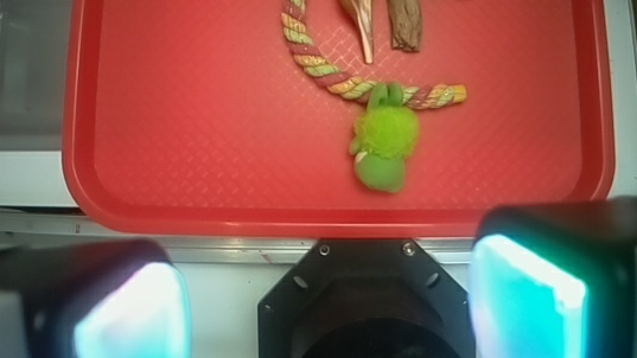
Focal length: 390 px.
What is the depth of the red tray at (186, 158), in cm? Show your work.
Physical size ≈ 41.2 cm
Edge pixels: (70, 43), (605, 43)
Size in the image = 605 - 70 = 535 px
Distance = focal length × physical size / size in the image = 390 × 41.2 / 535 = 30.0 cm
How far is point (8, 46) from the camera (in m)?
0.316
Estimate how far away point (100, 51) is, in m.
0.303
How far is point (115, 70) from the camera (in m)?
0.301
